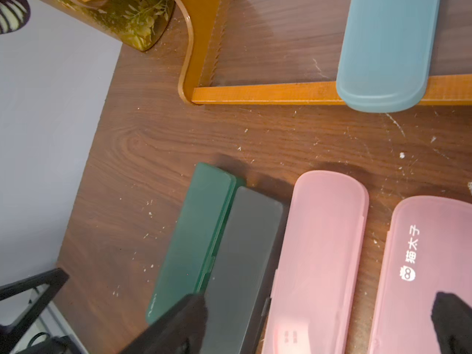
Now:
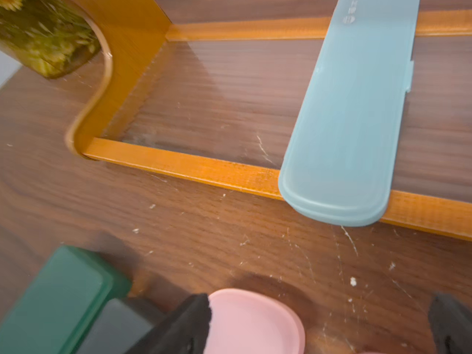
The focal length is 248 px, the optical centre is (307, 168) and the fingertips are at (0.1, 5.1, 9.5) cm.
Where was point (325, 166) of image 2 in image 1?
[370, 67]
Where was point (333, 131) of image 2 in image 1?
[375, 36]
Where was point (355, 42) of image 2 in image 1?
out of view
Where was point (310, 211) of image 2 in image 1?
[362, 104]
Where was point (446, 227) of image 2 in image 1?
out of view
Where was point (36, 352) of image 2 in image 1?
[206, 221]
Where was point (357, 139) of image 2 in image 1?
[396, 38]
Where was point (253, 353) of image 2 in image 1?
[334, 205]
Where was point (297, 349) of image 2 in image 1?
[363, 200]
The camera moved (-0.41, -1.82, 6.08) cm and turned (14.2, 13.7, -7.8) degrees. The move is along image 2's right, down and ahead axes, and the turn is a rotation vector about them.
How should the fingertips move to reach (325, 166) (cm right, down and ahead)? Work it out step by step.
Match in image 1: (370, 67)
Lens distortion: small, but non-square pixels can throw off triangulation
Estimated depth ≈ 16.3 cm
Right of the camera = (x - centre x) × depth / focal length = (325 - 307) × 16.3 / 248 = 1.2 cm
Down from the camera = (y - centre y) × depth / focal length = (166 - 168) × 16.3 / 248 = -0.1 cm
Offset = (right, down, depth) - fingertips = (1.2, -0.1, 16.3) - (0.1, 5.1, 9.5) = (1.1, -5.2, 6.8) cm
Between the fingers? no
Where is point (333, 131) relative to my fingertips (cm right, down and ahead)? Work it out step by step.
Match in image 1: (375, 36)
Lens distortion: small, but non-square pixels can throw off triangulation
Estimated depth ≈ 17.4 cm
Right of the camera ≈ 1.8 cm
Down from the camera ≈ -2.4 cm
Offset = (right, down, depth) - fingertips = (1.8, -2.4, 17.4) - (0.1, 5.1, 9.5) = (1.7, -7.5, 7.9) cm
Between the fingers? no
